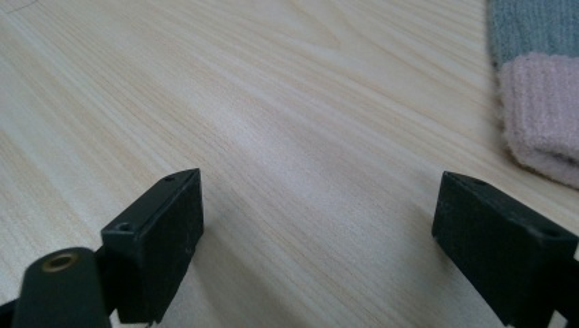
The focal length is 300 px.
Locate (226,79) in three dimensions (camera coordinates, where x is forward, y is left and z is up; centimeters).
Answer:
(13.6, 2.9, 3.9)

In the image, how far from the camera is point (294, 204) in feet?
0.353

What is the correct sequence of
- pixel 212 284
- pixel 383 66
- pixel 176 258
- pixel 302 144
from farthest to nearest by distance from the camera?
pixel 383 66, pixel 302 144, pixel 212 284, pixel 176 258

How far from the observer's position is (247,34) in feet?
0.497

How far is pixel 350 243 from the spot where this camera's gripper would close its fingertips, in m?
0.027

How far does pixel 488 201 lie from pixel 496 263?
0.014 metres

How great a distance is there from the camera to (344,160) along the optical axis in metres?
0.116

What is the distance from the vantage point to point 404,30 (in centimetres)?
15.3

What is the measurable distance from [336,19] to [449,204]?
0.117 m

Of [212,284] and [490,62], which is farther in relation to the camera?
[490,62]

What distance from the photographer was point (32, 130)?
123 millimetres

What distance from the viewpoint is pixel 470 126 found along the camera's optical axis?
0.124m

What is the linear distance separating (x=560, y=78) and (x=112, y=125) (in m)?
0.180

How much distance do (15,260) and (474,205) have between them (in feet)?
0.459

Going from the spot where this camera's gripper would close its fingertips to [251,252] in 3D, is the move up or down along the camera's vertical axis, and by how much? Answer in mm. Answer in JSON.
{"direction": "down", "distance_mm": 23}

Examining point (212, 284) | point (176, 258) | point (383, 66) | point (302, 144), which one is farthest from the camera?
point (383, 66)

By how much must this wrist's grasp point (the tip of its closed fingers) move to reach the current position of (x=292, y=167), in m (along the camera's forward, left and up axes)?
(0.002, 0.007, 0.005)

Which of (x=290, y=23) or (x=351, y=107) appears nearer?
(x=351, y=107)

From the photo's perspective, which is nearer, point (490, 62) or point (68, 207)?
point (68, 207)

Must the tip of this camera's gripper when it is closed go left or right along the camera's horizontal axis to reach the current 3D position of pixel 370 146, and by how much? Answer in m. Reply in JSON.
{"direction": "right", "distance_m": 0.024}

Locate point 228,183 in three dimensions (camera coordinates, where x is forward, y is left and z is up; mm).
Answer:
(111, 23, -8)

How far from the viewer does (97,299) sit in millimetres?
44

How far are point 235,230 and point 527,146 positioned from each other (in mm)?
107

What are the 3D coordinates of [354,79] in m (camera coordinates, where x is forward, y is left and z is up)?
(0.136, -0.030, 0.039)

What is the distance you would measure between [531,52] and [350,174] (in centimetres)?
9.6

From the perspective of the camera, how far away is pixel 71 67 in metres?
0.141

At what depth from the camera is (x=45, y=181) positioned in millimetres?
112
